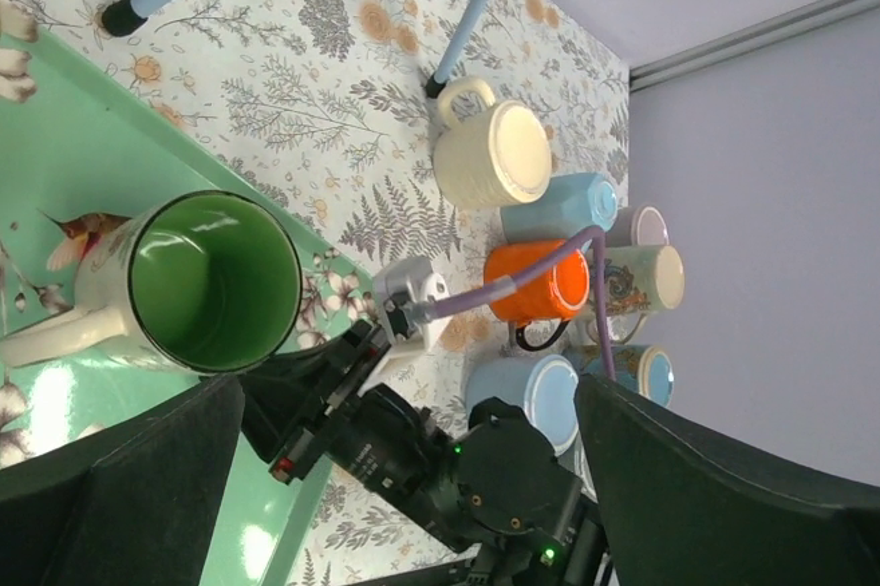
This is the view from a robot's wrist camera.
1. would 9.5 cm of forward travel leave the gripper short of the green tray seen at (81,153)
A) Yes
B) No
A) Yes
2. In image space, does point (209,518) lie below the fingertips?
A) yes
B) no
A) yes
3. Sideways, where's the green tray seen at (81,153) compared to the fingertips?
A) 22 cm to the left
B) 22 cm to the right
A) 22 cm to the left
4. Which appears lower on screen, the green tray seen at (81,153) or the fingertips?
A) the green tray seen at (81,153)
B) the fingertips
B) the fingertips
